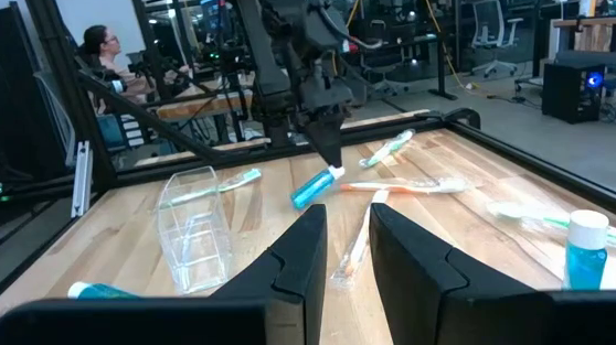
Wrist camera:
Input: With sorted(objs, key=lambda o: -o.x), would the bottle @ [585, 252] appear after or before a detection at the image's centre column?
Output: before
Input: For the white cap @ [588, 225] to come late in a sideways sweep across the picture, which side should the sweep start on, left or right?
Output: left
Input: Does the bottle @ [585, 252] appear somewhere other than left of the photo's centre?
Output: yes
